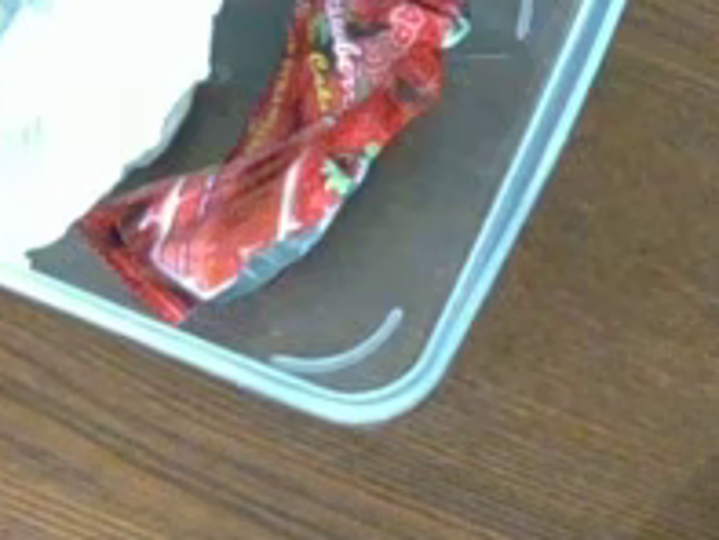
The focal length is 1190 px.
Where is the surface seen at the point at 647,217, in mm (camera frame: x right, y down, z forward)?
(83, -15, 339)

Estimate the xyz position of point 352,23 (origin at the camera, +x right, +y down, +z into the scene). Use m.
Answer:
(-0.001, -0.064, 0.322)

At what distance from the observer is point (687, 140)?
13.56 inches

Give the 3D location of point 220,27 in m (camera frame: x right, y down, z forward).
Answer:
(-0.039, -0.069, 0.357)

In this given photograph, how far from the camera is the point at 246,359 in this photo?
32.9 centimetres

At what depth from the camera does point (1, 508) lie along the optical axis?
323mm

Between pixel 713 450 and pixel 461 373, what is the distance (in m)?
0.073

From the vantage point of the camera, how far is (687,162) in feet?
1.124

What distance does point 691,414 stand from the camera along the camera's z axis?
1.057 ft

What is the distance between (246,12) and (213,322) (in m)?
0.093

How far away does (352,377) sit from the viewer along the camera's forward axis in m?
0.328

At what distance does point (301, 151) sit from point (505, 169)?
6.6cm

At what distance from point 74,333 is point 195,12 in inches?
3.67

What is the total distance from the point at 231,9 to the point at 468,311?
0.370 ft

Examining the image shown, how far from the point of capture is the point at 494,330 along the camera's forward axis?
1.086ft

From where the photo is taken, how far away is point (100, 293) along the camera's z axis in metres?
0.331

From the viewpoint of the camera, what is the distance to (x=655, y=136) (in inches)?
13.59

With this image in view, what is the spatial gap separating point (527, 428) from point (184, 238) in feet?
0.344

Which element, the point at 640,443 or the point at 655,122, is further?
the point at 655,122
